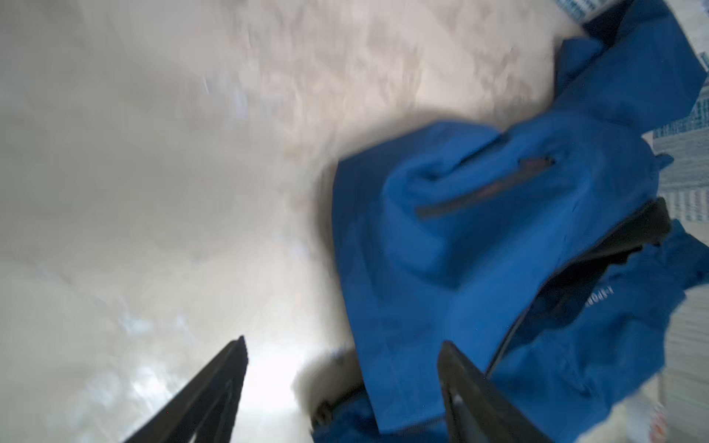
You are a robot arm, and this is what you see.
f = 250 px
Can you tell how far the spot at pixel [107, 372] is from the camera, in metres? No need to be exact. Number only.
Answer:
0.15
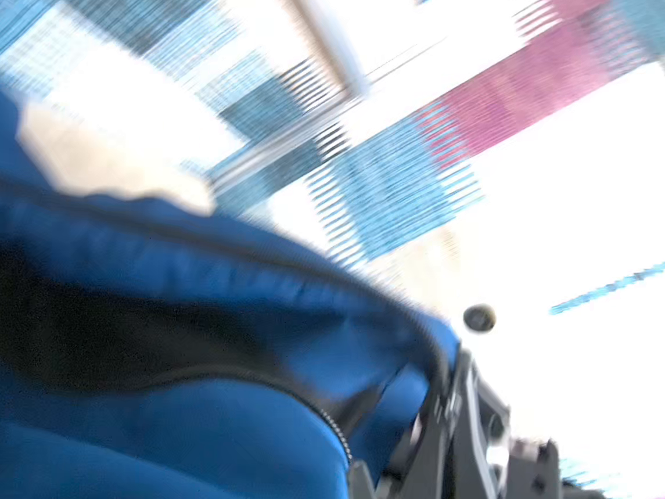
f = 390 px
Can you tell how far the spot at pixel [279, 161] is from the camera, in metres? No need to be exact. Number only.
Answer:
0.86
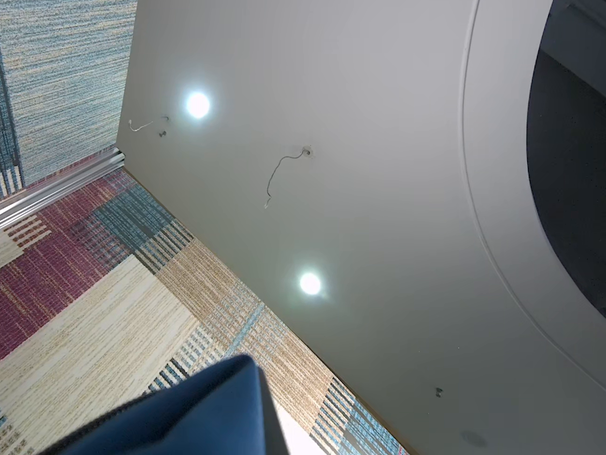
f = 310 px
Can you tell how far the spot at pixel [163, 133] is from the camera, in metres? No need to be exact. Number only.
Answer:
2.23
